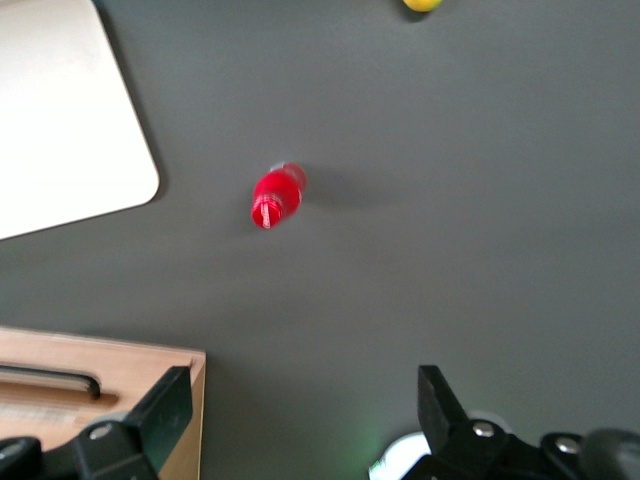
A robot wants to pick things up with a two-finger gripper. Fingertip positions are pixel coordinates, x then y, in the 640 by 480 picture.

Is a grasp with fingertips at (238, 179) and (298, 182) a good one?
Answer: No

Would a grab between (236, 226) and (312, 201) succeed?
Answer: Yes

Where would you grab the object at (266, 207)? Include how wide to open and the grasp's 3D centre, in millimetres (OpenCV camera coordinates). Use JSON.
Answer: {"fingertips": [[263, 174], [283, 233]], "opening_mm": 58, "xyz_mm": [-46, -33, 355]}

